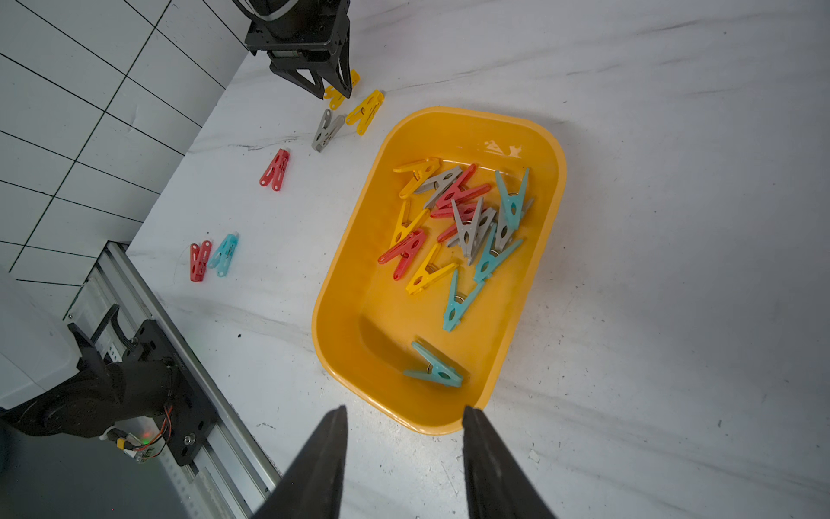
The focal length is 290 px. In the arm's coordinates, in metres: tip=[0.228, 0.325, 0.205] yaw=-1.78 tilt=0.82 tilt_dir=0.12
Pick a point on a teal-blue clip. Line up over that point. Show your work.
Teal-blue clip: at (439, 373)
Spot straight below the gripper: (474, 381)
Error right in the picture ~ -0.031 m
Error up in the picture ~ 0.006 m
Picture right, in the arm's axes = (cos(yaw), sin(yaw)) = (cos(-1.78), sin(-1.78)) = (-0.208, -0.978)
Picture up, in the arm's axes = (-sin(yaw), cos(yaw)) = (0.978, -0.208)
Move = error right * picture right + error up * picture up = -0.031 * (-0.208, -0.978) + 0.006 * (0.978, -0.208) = (0.012, 0.029) m
New position = tip + move = (0.228, 0.325) + (0.012, 0.029) = (0.240, 0.354) m
Distance to move = sqrt(0.012**2 + 0.029**2) = 0.031 m
Already lined up (within 0.02 m)? 0.031 >= 0.02, so no
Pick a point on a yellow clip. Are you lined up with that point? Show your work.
Yellow clip: at (361, 114)
Spot straight below the gripper: (474, 381)
Error right in the picture ~ -0.128 m
Error up in the picture ~ 0.304 m
Picture right, in the arm's axes = (cos(yaw), sin(yaw)) = (cos(-1.78), sin(-1.78)) = (-0.208, -0.978)
Picture up, in the arm's axes = (-sin(yaw), cos(yaw)) = (0.978, -0.208)
Move = error right * picture right + error up * picture up = -0.128 * (-0.208, -0.978) + 0.304 * (0.978, -0.208) = (0.324, 0.062) m
New position = tip + move = (0.228, 0.325) + (0.324, 0.062) = (0.552, 0.387) m
Distance to move = sqrt(0.324**2 + 0.062**2) = 0.330 m
Lined up (within 0.02 m)? 0.330 >= 0.02, so no
